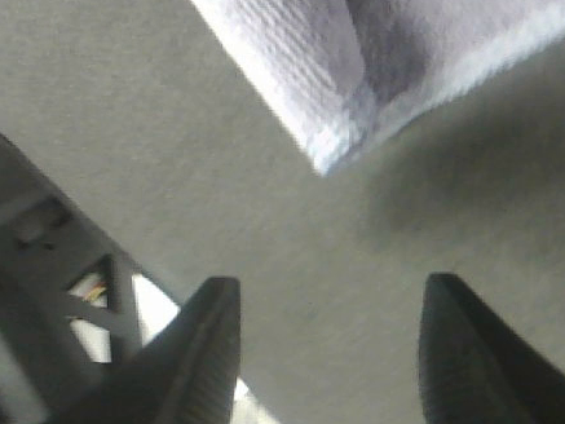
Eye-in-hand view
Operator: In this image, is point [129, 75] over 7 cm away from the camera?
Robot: yes
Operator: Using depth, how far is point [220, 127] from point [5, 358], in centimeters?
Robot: 31.7
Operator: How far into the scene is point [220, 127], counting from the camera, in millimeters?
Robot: 171
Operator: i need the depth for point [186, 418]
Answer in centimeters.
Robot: 8.4
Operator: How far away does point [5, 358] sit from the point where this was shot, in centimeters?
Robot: 42.5
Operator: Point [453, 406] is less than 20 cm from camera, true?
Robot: yes
